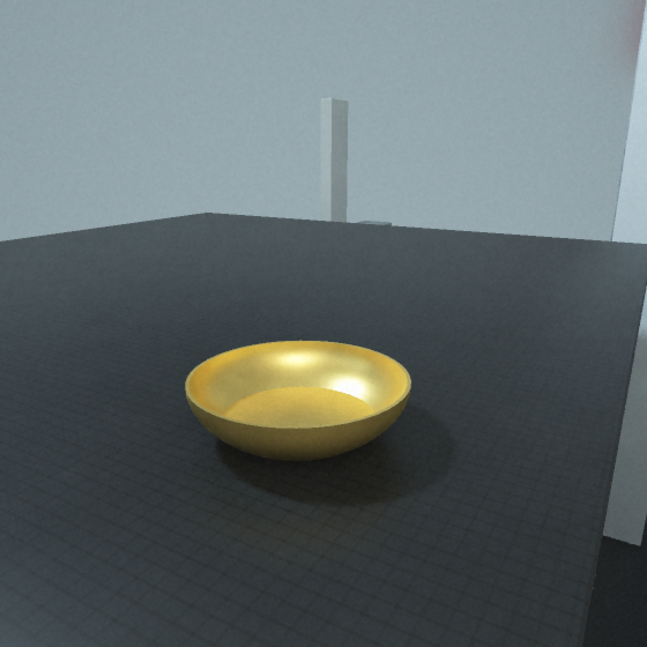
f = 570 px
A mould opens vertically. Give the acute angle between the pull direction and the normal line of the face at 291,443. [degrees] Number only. 69
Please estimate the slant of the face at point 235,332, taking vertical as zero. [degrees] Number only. 90
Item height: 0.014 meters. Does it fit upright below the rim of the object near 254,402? yep
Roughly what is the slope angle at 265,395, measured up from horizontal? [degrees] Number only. 2
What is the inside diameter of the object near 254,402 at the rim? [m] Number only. 0.138
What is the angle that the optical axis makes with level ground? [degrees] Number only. 17
